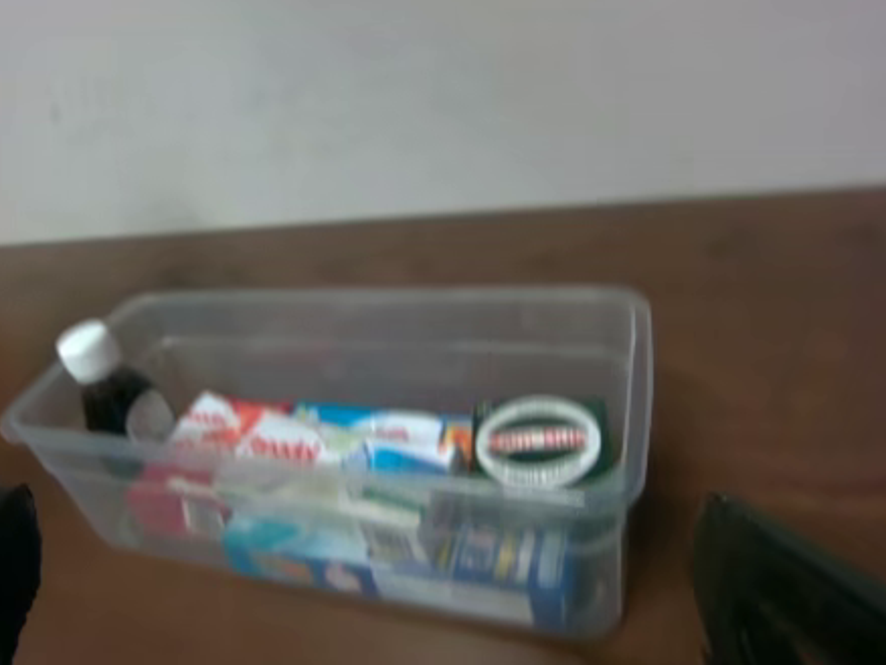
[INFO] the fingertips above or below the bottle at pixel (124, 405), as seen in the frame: Below
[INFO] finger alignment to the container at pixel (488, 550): 49 millimetres right, then 128 millimetres down
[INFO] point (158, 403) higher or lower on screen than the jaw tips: Higher
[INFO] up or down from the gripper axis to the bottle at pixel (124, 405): Down
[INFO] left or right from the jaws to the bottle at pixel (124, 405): Left
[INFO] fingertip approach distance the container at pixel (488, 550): 125 millimetres
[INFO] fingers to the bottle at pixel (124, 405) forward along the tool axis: 246 millimetres
